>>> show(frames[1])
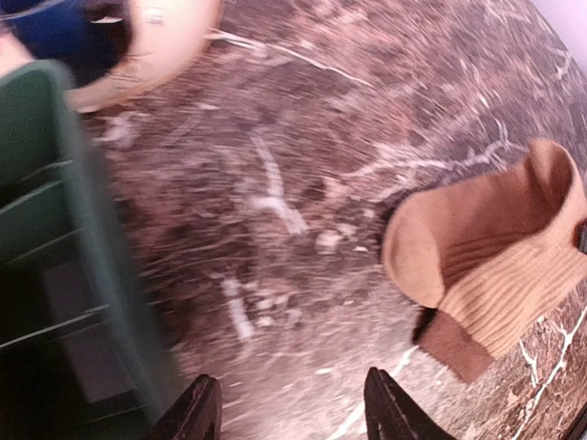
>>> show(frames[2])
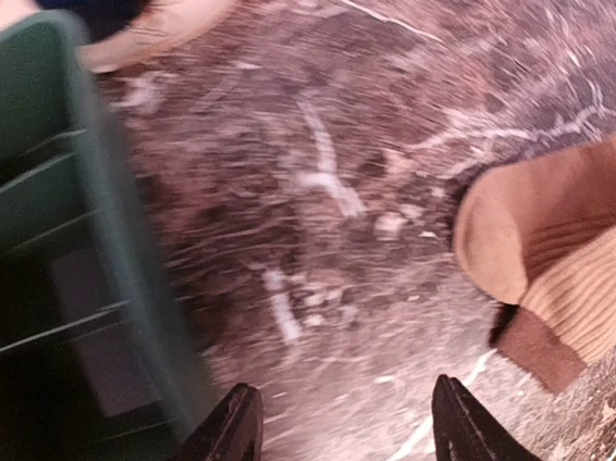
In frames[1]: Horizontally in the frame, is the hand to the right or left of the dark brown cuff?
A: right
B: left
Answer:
B
